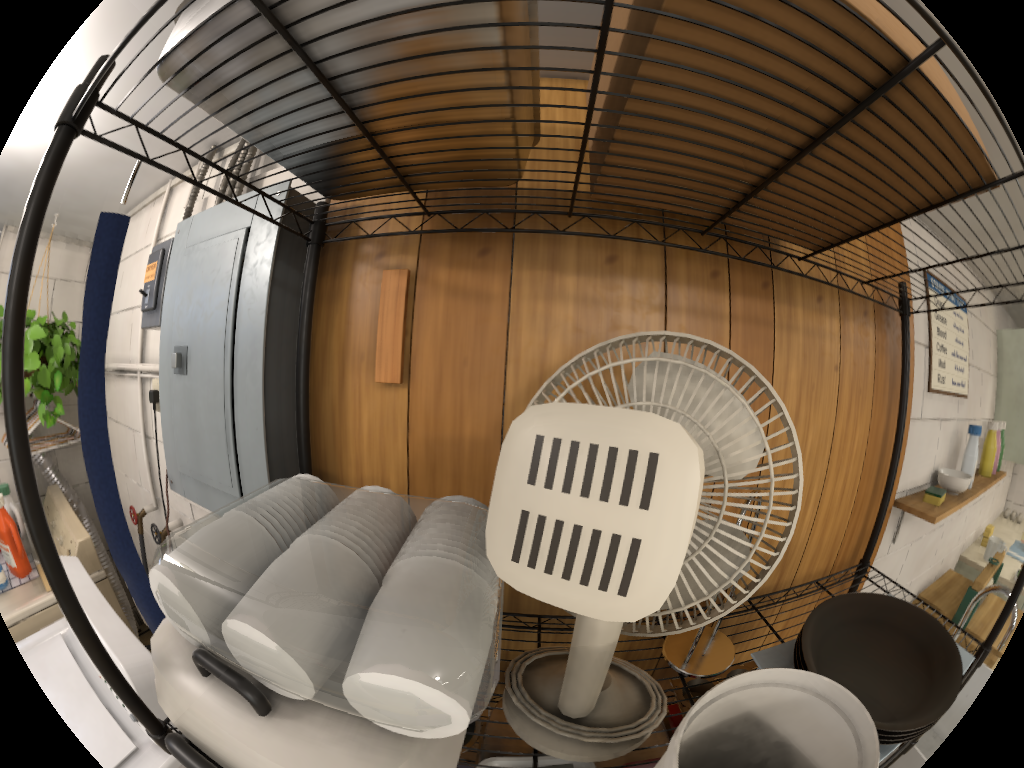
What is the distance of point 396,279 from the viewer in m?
0.490

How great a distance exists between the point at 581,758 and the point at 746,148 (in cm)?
62.9

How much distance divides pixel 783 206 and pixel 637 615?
45.2cm

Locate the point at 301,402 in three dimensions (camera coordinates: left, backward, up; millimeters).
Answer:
(335, -465, -29)

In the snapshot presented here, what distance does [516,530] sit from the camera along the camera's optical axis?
0.153m

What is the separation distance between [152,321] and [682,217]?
1.135 m

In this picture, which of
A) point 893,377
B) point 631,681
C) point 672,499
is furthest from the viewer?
point 893,377

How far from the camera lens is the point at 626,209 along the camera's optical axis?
0.468 meters

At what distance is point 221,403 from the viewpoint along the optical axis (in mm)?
419

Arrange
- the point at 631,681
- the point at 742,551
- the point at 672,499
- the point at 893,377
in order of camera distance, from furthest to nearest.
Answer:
the point at 893,377 → the point at 631,681 → the point at 742,551 → the point at 672,499

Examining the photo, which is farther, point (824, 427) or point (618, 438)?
point (824, 427)

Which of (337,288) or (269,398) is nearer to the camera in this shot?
(269,398)

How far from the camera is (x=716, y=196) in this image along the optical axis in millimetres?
308

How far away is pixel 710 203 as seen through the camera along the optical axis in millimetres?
329

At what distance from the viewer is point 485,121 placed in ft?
0.781

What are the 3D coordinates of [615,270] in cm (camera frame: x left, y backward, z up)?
(-15.6, -47.5, 17.2)

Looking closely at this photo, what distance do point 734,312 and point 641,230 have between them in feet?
0.667

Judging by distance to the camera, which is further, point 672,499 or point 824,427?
point 824,427

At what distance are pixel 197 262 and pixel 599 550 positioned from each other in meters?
0.756

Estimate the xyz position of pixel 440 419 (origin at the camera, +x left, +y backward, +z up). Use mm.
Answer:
(110, -508, -54)

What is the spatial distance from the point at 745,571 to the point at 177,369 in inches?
35.84

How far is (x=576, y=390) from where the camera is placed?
49.0 centimetres

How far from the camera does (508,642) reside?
0.525 meters
